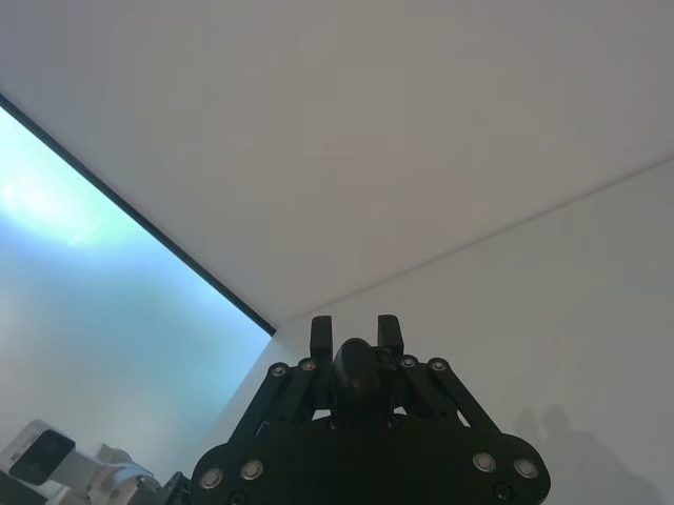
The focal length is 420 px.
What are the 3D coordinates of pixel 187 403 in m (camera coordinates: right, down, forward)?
(-0.441, 0.442, 1.202)

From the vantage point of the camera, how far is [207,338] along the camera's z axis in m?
1.203

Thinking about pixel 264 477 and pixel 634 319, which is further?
pixel 634 319

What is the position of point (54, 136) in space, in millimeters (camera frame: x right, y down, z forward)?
(-679, -278, 976)

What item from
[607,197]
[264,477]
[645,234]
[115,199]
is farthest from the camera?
[115,199]

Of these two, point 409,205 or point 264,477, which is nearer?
point 264,477

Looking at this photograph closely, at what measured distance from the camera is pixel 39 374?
106.1 cm

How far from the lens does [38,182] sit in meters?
1.026

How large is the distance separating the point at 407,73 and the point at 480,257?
292 millimetres

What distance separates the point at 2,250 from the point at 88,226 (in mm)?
202

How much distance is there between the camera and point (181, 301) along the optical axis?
1164 millimetres

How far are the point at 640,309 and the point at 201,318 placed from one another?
106.2cm

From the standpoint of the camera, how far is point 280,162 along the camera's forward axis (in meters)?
0.753

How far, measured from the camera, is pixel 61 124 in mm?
938

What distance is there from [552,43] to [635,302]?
0.295 meters

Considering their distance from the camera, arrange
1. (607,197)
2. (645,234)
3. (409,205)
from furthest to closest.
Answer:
(409,205)
(607,197)
(645,234)

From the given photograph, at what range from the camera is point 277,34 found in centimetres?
59.1

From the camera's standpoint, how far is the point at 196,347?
1.194 m

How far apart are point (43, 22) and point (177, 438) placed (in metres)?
1.067

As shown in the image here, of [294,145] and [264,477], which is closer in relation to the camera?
[264,477]

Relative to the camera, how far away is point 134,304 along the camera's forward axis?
3.693ft

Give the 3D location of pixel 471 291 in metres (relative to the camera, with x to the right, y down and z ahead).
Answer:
(0.190, 0.057, 0.594)

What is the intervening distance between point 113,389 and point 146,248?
0.401 metres
